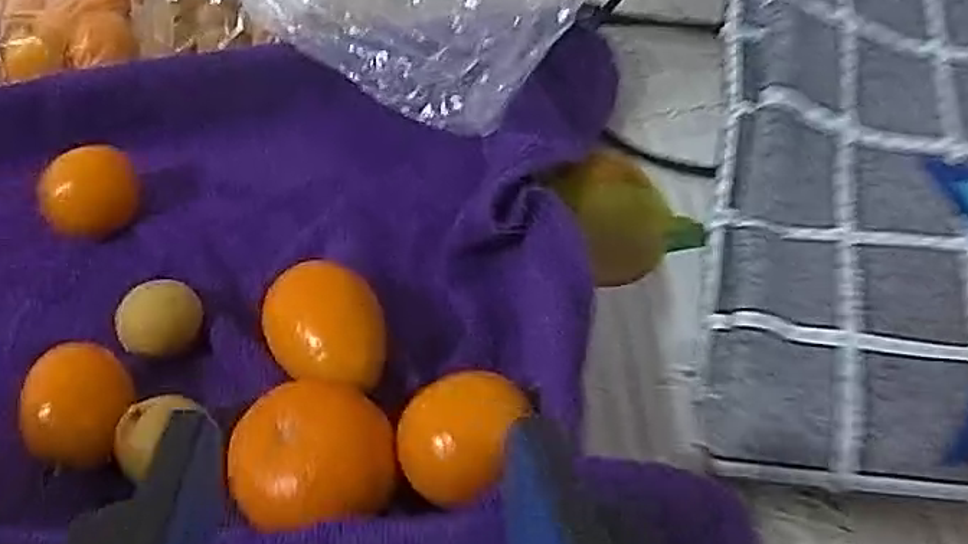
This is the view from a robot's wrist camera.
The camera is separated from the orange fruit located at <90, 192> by 12.0 inches.
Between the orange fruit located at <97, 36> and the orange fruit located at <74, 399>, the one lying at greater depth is the orange fruit located at <97, 36>.
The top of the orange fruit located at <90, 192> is 1.2 inches above the work surface.
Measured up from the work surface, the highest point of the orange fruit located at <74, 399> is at 1.3 inches.
